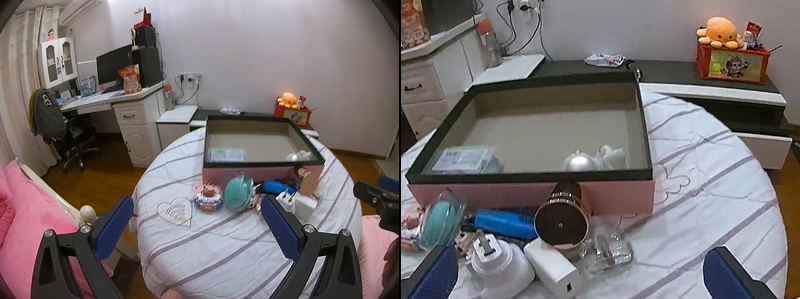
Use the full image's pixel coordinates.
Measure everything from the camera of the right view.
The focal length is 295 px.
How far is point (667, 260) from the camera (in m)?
0.251
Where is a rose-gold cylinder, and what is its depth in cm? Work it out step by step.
Pixel: (561, 221)
Edge pixels: (534, 216), (590, 216)
Size in pixels = 590 - 534 = 56 px
True size ~ 4.5 cm
Distance from the camera = focal length * true size / size in pixels = 295 * 4.5 / 56 = 23.7 cm
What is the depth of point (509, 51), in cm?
152.6
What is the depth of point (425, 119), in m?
1.267
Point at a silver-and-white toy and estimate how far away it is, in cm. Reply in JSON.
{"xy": [591, 159], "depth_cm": 30.9}
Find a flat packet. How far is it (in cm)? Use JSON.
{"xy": [467, 159], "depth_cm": 34.7}
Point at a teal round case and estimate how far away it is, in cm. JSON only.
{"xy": [441, 221], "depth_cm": 26.4}
